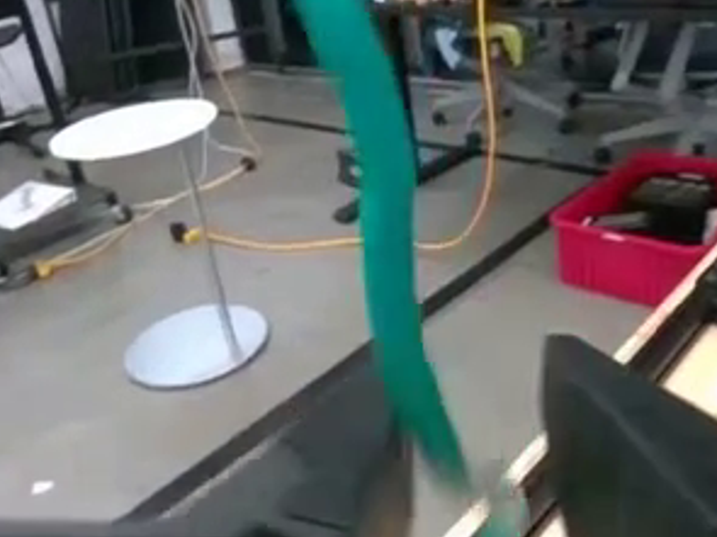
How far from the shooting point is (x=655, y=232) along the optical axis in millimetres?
2181

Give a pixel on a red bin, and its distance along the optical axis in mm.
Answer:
[662,224], 2180 mm

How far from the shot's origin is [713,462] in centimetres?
6.8

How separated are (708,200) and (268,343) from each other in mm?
1304

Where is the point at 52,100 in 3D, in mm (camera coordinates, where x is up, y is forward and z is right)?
(698, 3288, -1269)

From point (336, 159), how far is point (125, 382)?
5.392 feet

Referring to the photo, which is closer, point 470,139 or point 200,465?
point 200,465

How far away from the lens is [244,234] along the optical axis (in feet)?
9.455

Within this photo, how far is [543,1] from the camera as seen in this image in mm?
1934

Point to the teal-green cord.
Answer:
[334, 66]

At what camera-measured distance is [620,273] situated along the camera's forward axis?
207.7 centimetres

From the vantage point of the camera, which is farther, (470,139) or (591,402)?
(470,139)

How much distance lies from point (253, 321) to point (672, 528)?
87.63 inches

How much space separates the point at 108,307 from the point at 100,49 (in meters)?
2.422

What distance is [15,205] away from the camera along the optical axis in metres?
3.010

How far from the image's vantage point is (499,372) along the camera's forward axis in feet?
6.252

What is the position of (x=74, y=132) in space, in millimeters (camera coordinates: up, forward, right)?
(337, 1957, -700)

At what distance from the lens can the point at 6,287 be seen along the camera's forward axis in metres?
2.740

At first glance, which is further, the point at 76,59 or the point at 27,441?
the point at 76,59
